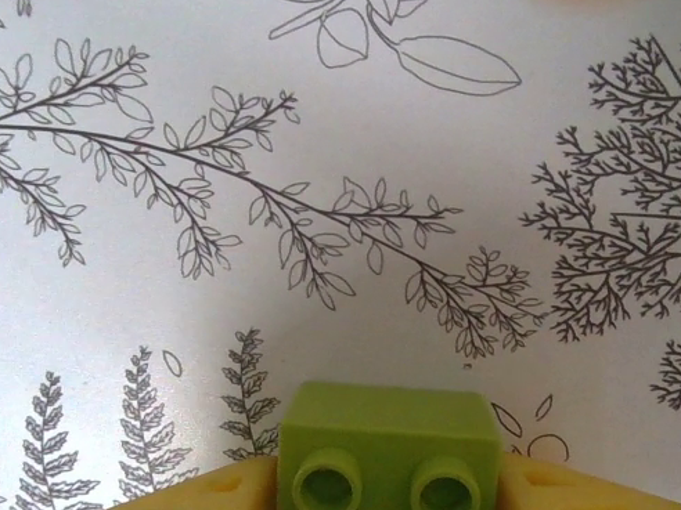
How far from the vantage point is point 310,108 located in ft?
0.30

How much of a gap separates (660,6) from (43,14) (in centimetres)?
10.1

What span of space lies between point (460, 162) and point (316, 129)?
0.96 inches

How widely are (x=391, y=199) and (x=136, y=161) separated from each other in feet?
0.14

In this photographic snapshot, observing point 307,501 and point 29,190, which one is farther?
point 29,190

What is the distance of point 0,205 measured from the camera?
0.10m

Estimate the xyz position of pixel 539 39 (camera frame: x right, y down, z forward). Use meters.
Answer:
(0.032, -0.035, 0.086)

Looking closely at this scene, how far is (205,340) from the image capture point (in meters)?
0.10

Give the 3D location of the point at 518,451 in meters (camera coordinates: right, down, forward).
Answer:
(0.031, 0.035, 0.092)

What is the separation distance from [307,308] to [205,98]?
0.04 m

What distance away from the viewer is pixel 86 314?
0.10 m

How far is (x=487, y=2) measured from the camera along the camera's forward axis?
0.283 ft

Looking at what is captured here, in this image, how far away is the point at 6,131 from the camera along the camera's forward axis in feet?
0.32

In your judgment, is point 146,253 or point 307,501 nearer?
point 307,501

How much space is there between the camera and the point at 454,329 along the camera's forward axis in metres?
0.09

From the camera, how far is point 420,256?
91mm

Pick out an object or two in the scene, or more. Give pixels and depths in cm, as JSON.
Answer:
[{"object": "lime green lego", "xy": [386, 489], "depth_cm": 7.4}]
